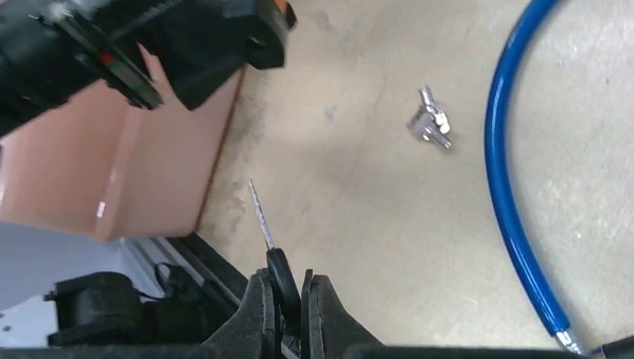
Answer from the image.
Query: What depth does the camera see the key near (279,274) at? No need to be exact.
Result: 5 in.
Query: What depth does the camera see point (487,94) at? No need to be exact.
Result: 12 in.
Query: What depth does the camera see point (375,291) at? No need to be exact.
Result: 13 in.
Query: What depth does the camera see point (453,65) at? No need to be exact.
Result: 13 in.
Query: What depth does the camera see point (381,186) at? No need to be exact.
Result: 14 in.
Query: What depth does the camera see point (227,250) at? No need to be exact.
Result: 19 in.
